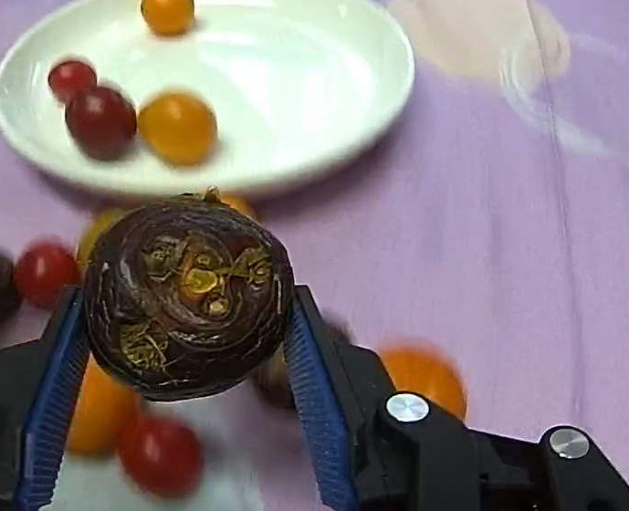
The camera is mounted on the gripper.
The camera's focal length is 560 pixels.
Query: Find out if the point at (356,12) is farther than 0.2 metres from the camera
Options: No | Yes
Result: Yes
